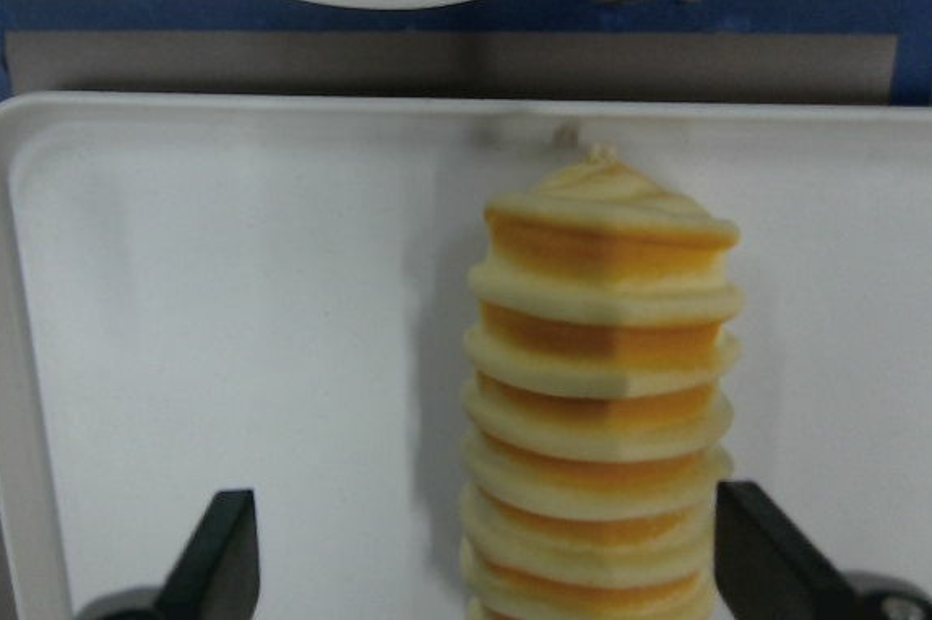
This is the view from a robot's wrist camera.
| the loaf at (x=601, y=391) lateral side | right |
